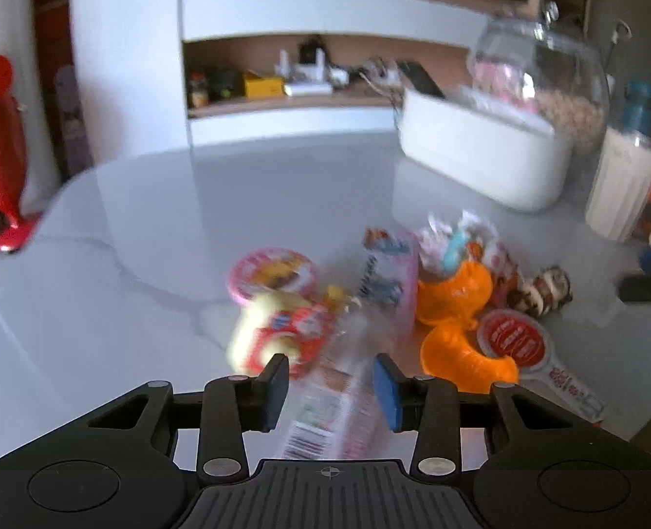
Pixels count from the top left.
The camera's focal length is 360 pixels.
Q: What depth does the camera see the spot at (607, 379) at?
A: 7.4 inches
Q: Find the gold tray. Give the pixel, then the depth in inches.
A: No gold tray in view
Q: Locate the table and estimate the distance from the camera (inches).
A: (109, 268), 11.1 inches
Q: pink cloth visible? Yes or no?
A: No
